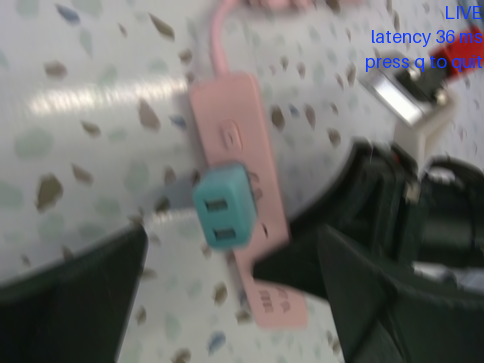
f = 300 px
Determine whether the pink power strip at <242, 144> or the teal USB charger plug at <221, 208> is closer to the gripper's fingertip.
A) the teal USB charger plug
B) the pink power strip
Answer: A
